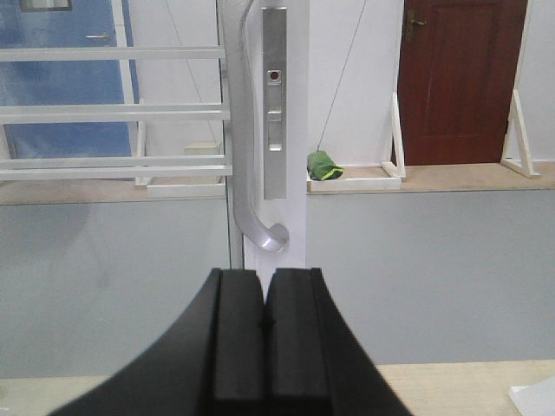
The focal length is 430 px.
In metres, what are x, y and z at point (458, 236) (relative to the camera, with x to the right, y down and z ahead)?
(0.962, 0.233, 2.234)

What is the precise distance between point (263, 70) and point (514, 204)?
2.571 meters

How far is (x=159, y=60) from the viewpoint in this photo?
1.648 feet

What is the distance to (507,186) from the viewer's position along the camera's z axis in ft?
9.318

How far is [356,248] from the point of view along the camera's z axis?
2121mm

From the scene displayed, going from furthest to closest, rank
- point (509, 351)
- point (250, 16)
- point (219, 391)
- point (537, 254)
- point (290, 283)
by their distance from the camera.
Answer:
point (537, 254), point (509, 351), point (250, 16), point (290, 283), point (219, 391)

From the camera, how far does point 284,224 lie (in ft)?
1.751

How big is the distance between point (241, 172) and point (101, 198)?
188 mm

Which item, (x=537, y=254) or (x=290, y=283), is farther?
(x=537, y=254)

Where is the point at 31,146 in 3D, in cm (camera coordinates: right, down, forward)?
(-29.6, -5.4, 53.7)

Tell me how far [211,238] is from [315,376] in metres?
0.504

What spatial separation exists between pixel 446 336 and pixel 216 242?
123.2cm

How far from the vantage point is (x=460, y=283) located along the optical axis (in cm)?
182.1

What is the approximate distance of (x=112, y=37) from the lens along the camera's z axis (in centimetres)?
49.3

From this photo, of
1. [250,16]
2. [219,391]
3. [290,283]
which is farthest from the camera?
[250,16]

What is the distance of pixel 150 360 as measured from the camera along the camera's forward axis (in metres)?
0.076

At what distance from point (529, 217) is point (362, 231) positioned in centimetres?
94.2

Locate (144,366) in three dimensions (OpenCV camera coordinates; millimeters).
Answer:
(-22, 30, 75)

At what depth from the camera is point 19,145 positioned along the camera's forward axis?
534 millimetres

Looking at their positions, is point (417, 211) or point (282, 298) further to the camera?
point (417, 211)

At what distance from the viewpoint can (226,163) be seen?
21.37 inches

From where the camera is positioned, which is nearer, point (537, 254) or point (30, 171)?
point (30, 171)

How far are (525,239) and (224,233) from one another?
208.7cm
